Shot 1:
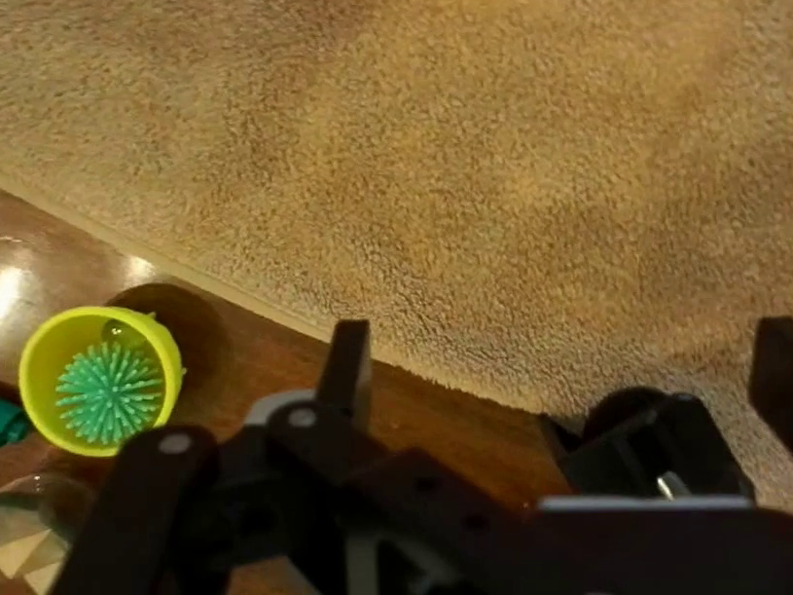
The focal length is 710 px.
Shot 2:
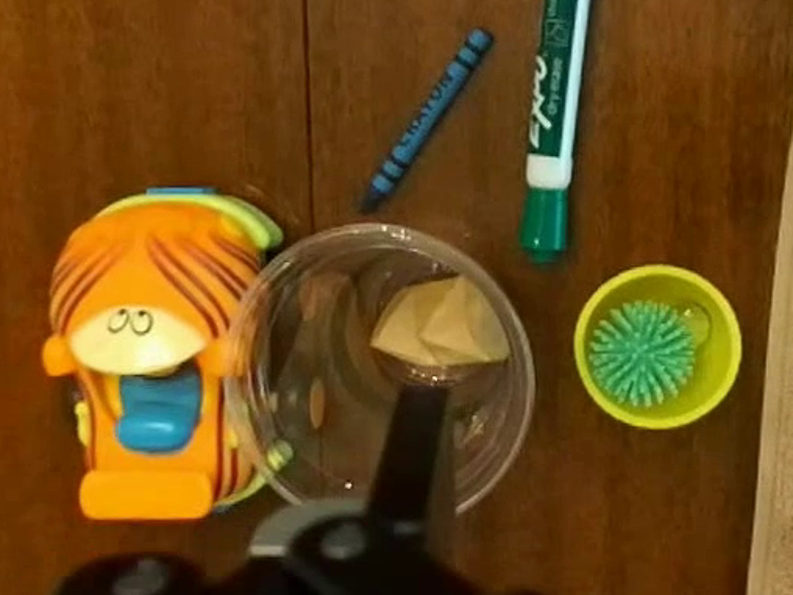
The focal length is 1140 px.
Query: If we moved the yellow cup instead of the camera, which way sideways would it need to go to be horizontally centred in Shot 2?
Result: left
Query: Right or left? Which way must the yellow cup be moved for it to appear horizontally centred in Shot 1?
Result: right
